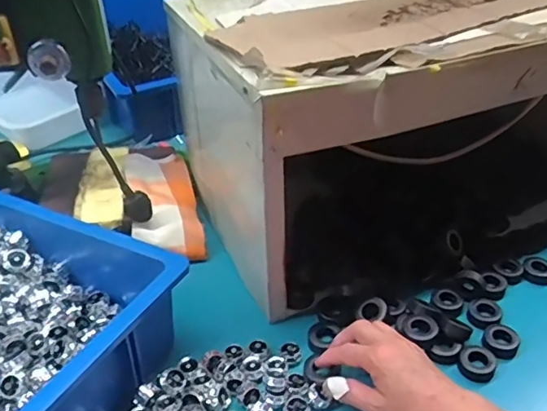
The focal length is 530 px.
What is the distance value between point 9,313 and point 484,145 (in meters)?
0.595

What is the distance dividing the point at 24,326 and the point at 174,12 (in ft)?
1.272

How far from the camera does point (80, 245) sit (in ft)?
1.982

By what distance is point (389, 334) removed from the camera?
0.501 metres

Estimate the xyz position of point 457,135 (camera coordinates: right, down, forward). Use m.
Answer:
(0.227, -0.085, 0.644)

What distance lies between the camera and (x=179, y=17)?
24.50 inches

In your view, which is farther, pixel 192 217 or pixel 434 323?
pixel 192 217

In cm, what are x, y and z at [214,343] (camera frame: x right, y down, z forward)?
(-7.0, 16.6, 63.6)

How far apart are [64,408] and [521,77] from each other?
560 millimetres

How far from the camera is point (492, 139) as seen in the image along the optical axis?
0.675m

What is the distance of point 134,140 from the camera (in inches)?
37.26

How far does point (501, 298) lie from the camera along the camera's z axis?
24.66 inches

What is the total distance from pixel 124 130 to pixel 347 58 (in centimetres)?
58.1

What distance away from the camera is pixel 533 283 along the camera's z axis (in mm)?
653

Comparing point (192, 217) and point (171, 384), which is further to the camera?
point (192, 217)

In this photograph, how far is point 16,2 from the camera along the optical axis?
1.892 ft

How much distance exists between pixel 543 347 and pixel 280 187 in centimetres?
39.8

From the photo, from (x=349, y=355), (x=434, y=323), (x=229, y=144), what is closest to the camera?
(x=349, y=355)

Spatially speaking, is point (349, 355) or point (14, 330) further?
point (14, 330)

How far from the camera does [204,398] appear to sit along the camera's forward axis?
0.504 meters

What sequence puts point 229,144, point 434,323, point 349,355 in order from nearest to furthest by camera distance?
point 349,355 < point 434,323 < point 229,144

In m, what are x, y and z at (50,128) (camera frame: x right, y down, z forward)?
(-0.376, -0.129, 0.928)

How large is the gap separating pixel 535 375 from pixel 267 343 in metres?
0.343
